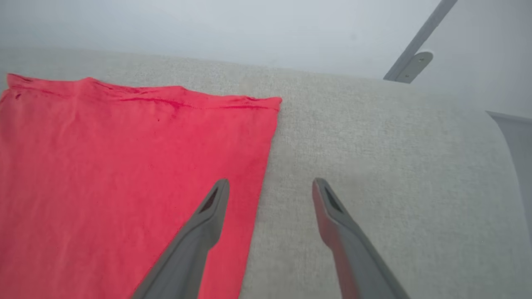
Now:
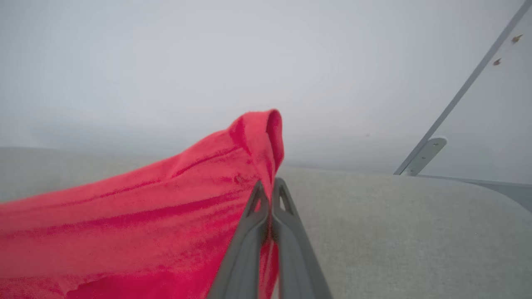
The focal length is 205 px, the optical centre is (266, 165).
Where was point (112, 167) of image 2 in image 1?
[53, 50]
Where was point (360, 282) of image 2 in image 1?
[317, 155]
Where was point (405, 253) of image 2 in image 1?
[364, 132]
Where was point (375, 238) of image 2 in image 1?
[338, 119]
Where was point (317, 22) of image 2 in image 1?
out of view
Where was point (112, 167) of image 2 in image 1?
[52, 51]
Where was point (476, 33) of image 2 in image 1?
out of view
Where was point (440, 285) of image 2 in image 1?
[391, 158]
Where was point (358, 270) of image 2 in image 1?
[317, 145]
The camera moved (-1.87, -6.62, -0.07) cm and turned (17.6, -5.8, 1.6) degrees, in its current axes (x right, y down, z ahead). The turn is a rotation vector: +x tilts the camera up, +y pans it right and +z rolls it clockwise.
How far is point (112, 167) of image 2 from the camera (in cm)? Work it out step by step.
Same point in image 1: (52, 51)
Lens distortion: too large to triangulate
Estimated depth ≈ 35.4 cm
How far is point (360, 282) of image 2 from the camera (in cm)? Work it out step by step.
Same point in image 1: (317, 155)
Lens distortion: small
Corrected for the turn = (317, 155) rotated by (-17.6, 5.8, -1.6) degrees = (343, 218)
Parallax in y = 218 − 282 = -64 px
Pixels from centre = 218 − 165 = 53 px
Depth = (focal length × move down − pixels from centre × move ahead) ÷ parallax = (205 × (-6.62) − 53 × (-0.07)) ÷ (-64) = (-1357.1 − (-3.71)) ÷ (-64) = -1353.39 ÷ (-64) = 21.1 cm
